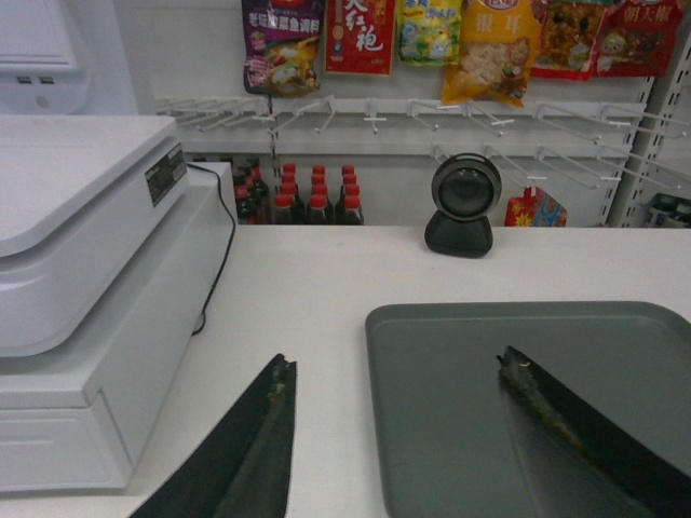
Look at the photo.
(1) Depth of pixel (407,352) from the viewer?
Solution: 44.0 cm
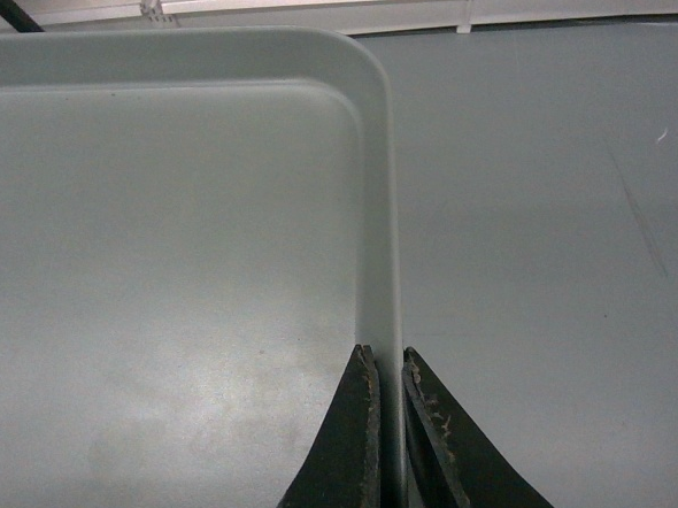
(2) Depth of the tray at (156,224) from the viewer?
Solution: 12.8 cm
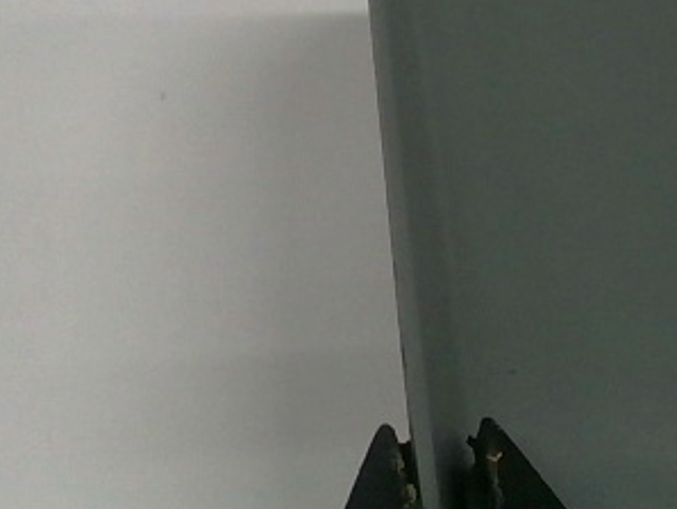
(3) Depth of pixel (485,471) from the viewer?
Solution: 8.6 cm
